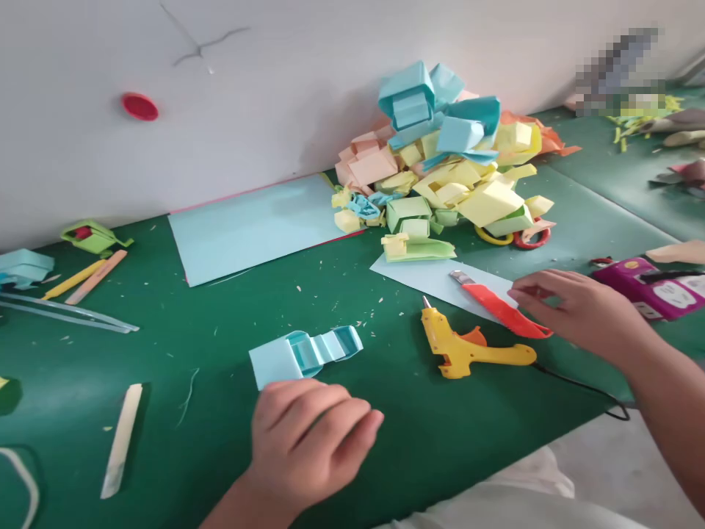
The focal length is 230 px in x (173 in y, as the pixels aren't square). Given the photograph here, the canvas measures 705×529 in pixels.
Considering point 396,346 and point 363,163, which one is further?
point 363,163

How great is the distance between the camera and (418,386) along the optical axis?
10.65 inches

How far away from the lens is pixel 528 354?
0.877 feet

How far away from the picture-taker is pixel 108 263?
37.7cm

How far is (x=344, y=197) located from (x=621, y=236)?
1.524 ft

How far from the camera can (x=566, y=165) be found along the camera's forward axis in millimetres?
484

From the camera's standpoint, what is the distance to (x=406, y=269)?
1.172ft

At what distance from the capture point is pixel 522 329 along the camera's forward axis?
293mm

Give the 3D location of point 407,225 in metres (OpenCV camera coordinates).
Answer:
(0.082, -0.078, 0.354)

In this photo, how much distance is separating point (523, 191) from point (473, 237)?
17.4 cm

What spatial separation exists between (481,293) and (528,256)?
0.421 feet

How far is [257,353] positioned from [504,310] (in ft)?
1.01

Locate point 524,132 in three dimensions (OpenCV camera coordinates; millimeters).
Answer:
(256, -259, 354)

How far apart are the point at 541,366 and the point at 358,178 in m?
0.41

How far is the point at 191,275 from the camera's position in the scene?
1.180ft

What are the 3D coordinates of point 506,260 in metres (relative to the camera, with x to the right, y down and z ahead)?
(0.237, -0.008, 0.363)

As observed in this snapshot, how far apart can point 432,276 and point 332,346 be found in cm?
19.4

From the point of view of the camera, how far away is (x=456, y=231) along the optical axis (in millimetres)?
401

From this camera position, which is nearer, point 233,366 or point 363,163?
point 233,366

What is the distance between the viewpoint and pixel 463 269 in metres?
0.35
